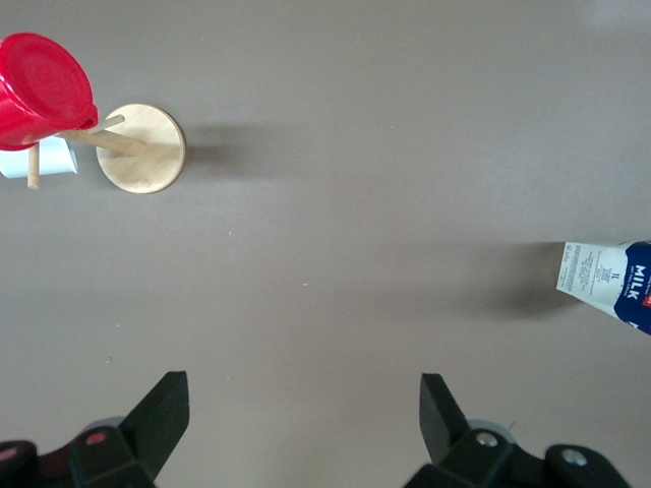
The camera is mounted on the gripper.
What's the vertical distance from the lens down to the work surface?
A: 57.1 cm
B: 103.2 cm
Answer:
A
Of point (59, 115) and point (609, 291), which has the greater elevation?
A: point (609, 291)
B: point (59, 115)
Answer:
B
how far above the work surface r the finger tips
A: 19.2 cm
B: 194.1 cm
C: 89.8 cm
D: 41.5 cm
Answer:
D
